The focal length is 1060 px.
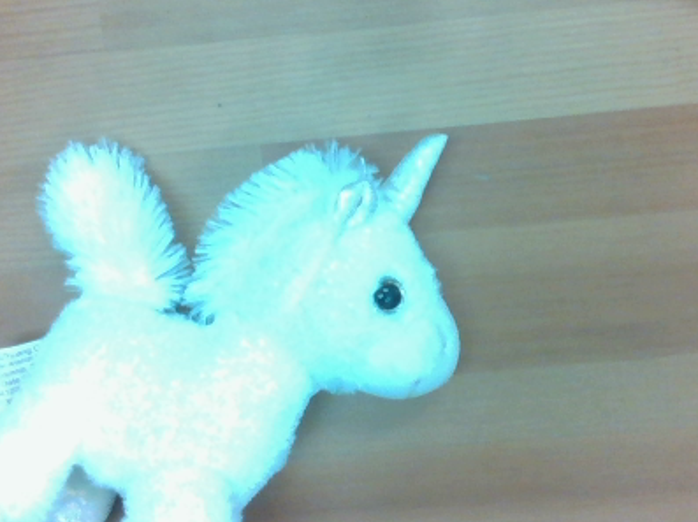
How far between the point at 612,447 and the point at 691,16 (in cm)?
16.9

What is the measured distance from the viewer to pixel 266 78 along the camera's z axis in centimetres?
41.3

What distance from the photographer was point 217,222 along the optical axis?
394mm

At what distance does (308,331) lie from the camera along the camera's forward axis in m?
0.371

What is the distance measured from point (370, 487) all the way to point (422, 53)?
0.169 m

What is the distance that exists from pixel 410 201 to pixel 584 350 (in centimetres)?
9.1

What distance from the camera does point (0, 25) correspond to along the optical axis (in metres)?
0.416

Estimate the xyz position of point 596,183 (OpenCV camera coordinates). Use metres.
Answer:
(0.096, -0.030, 0.411)

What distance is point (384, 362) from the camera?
0.372 metres

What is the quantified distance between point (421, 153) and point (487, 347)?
8.1 cm

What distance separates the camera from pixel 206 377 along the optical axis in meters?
0.370

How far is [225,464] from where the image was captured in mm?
367

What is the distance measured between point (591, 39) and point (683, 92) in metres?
0.040

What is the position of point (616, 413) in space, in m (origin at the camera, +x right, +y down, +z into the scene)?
(0.102, 0.058, 0.414)

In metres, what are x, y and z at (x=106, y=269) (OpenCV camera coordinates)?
(-0.087, 0.003, 0.383)

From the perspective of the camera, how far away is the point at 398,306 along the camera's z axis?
373mm

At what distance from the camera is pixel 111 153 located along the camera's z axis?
0.405 m
